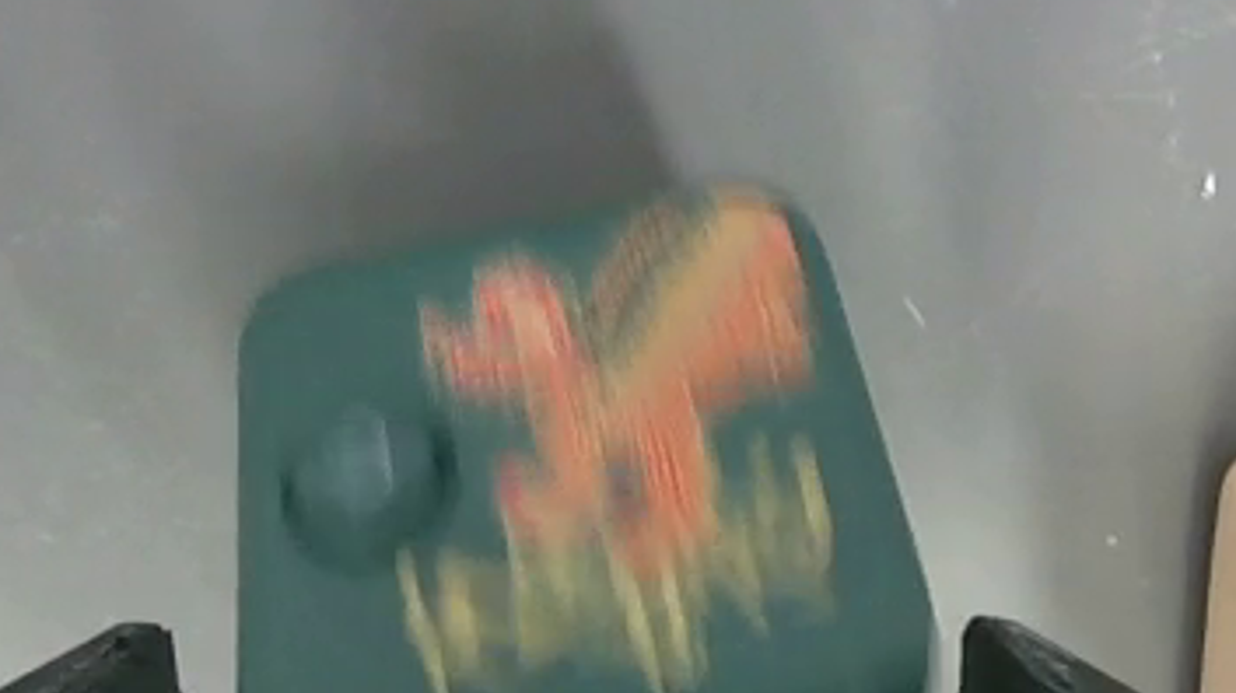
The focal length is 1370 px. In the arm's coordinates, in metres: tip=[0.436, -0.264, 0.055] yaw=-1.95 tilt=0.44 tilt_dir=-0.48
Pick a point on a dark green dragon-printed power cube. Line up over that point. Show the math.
Dark green dragon-printed power cube: at (586, 614)
Where the gripper would land: (562, 654)
Error right in the image ≈ 0.002 m
Error up in the image ≈ 0.023 m
Image right, in the arm's axes = (cos(yaw), sin(yaw)) = (cos(-1.95), sin(-1.95)) = (-0.370, -0.929)
Image up, in the arm's axes = (-sin(yaw), cos(yaw)) = (0.929, -0.370)
Move = error right × image right + error up × image up = 0.002 × (-0.370, -0.929) + 0.023 × (0.929, -0.370) = (0.021, -0.010) m
New position = tip + move = (0.436, -0.264) + (0.021, -0.010) = (0.457, -0.274) m
Distance to move = √(0.021² + (-0.010)²) = 0.023 m
Lined up before the move (within 0.02 m)? 0.023 ≥ 0.02, so no
